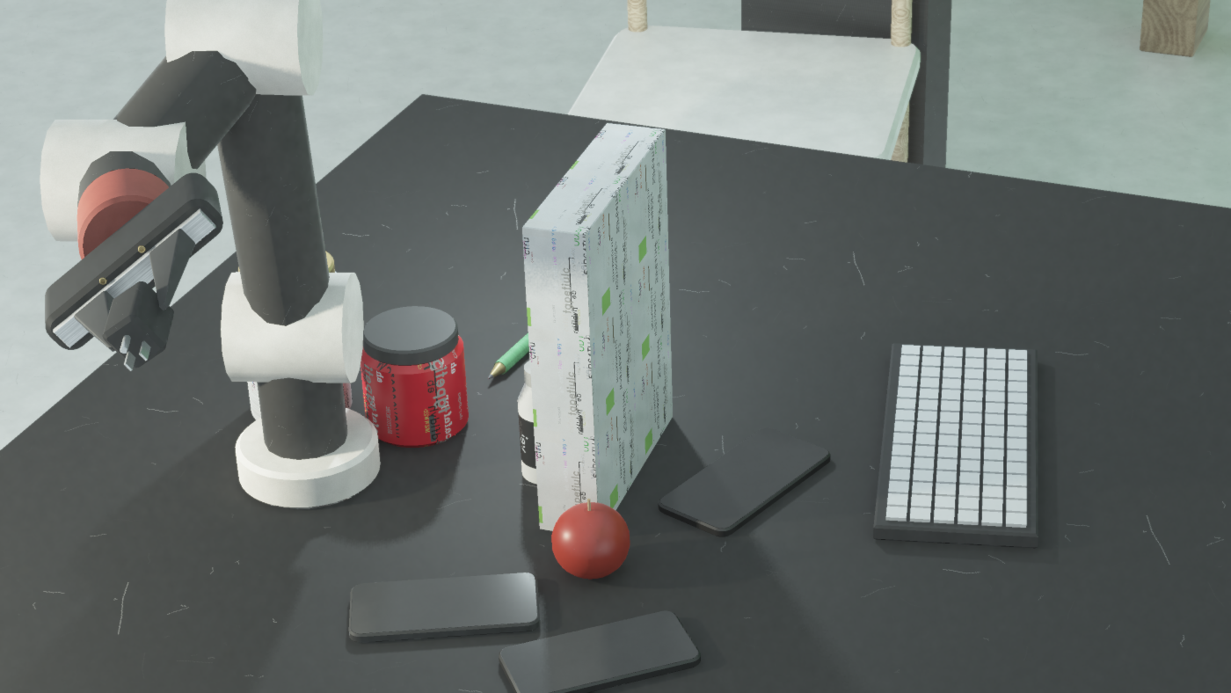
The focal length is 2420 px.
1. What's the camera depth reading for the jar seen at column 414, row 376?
2.04 m.
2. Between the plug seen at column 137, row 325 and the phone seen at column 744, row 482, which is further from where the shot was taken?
The phone.
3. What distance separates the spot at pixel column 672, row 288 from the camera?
2.33 m.
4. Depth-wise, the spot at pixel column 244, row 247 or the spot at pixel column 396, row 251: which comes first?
The spot at pixel column 244, row 247.
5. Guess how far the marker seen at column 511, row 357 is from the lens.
2.19 m.
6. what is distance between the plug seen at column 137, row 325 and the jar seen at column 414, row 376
0.54 m.
